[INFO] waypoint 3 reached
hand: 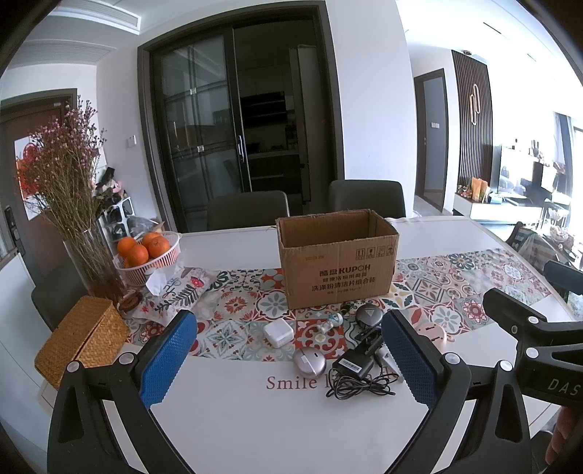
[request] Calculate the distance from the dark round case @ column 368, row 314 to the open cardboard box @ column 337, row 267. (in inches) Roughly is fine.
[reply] approx 4 in
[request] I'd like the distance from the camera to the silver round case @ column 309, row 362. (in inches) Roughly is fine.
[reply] Roughly 13 in from the viewpoint.
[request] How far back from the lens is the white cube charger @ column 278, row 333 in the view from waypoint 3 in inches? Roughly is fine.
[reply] 15 in or so.
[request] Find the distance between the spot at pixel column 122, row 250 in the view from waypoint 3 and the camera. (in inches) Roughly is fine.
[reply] About 24 in.
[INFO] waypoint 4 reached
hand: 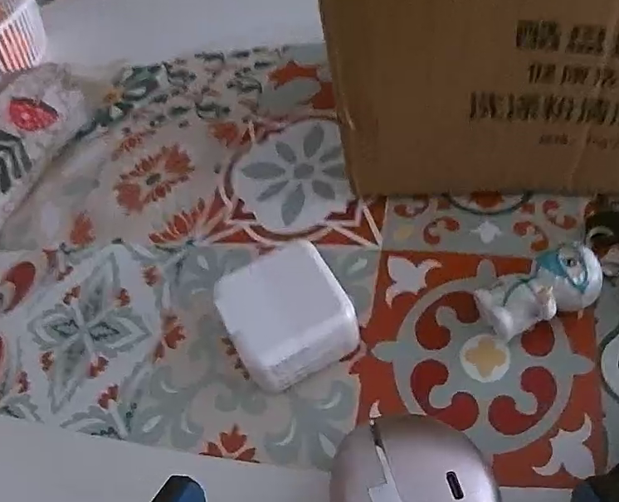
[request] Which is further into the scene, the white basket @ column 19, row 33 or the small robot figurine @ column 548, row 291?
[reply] That's the white basket.
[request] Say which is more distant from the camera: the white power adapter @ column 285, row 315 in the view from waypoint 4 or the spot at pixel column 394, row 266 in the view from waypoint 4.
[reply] The spot at pixel column 394, row 266 in the view from waypoint 4 is further.
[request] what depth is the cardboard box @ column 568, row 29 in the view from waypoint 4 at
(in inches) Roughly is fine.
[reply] 6 in.
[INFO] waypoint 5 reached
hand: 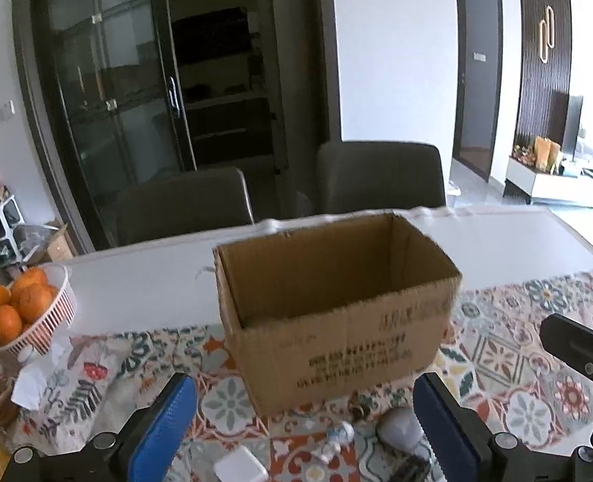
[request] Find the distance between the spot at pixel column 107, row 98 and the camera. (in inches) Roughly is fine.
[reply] 52 in.
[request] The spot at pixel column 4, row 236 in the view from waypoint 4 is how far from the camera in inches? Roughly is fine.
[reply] Somewhere near 12 in.
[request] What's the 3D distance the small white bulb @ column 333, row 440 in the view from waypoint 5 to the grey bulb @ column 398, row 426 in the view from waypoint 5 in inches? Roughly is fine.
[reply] About 3 in apart.
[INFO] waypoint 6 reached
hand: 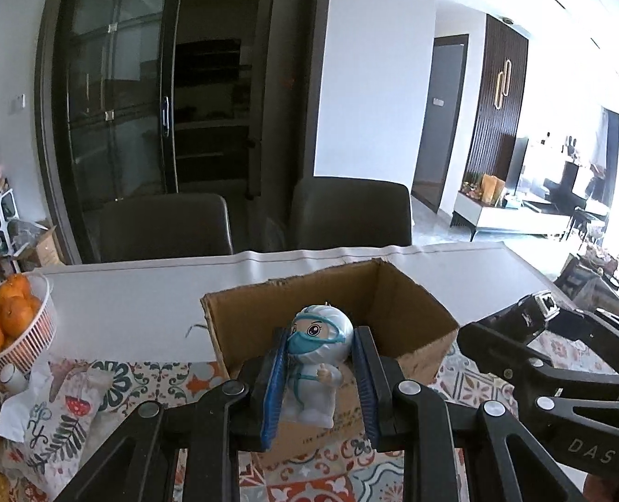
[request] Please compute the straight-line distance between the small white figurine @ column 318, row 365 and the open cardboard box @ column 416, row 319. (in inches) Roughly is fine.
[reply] It's about 10 in.
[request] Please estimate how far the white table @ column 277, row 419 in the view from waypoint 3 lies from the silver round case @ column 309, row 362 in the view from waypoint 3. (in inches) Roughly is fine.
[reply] My estimate is 4 in.
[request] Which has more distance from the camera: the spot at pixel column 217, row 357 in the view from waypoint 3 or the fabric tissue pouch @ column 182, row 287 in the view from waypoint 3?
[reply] the fabric tissue pouch @ column 182, row 287 in the view from waypoint 3
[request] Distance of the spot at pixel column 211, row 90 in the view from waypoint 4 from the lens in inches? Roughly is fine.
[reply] I'd estimate 13 in.
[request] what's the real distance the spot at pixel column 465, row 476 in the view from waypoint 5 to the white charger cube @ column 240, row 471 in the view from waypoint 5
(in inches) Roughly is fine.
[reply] approx 11 in
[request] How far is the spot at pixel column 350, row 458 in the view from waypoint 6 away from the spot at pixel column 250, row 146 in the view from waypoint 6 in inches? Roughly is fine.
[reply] That's roughly 63 in.
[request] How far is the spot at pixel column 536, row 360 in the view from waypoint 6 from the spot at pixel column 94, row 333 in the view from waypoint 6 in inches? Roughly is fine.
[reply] Best guess: 23 in.
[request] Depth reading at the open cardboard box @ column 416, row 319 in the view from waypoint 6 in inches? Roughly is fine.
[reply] Roughly 13 in.
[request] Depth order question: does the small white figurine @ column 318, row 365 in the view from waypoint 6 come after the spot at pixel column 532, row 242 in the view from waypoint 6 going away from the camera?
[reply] No
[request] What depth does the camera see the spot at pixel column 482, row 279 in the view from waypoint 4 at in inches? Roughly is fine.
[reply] Close to 8 in.
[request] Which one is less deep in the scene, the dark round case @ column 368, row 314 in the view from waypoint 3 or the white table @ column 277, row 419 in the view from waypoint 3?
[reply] the white table
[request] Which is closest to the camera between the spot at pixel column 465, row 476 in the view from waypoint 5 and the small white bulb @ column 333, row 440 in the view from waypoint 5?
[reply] The spot at pixel column 465, row 476 in the view from waypoint 5 is closest.
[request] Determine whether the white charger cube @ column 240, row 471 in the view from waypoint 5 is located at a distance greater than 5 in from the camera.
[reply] Yes
